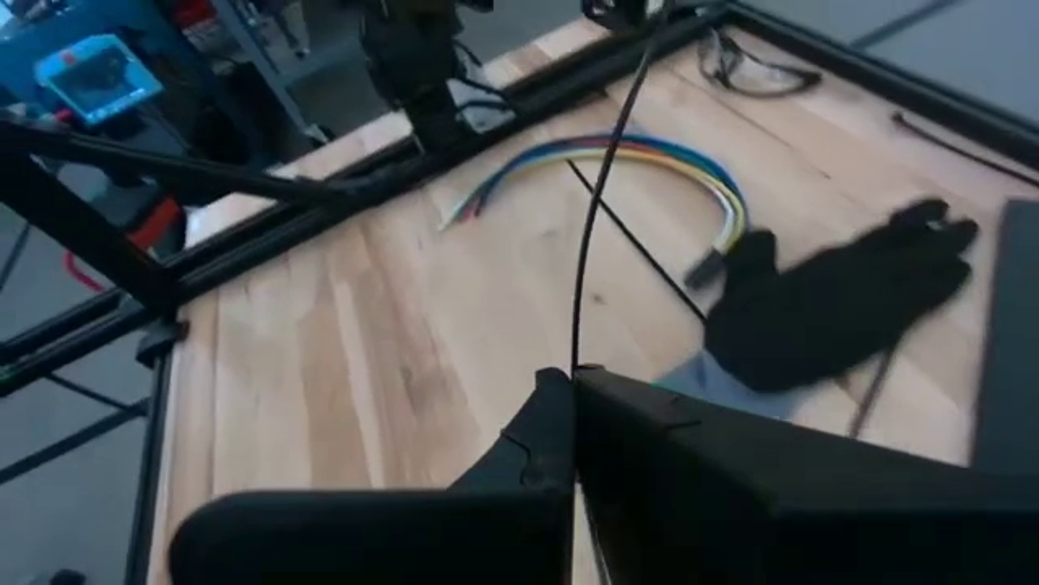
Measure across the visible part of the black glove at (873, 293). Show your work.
Physical span: about 16.7 cm
Edge pixels: (706, 323), (969, 276)
Span in pixels = sqrt((969 - 706)^2 + (323 - 276)^2) = 267 px
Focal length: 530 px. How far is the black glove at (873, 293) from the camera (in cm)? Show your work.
Distance from the camera = focal length * physical span / span in pixels = 530 * 16.7 / 267 = 33.1 cm
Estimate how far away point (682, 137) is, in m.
0.519
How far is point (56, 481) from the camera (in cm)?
162.2
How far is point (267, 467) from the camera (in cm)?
41.9
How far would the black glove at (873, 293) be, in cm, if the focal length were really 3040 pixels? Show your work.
Distance from the camera = focal length * physical span / span in pixels = 3040 * 16.7 / 267 = 190.1 cm
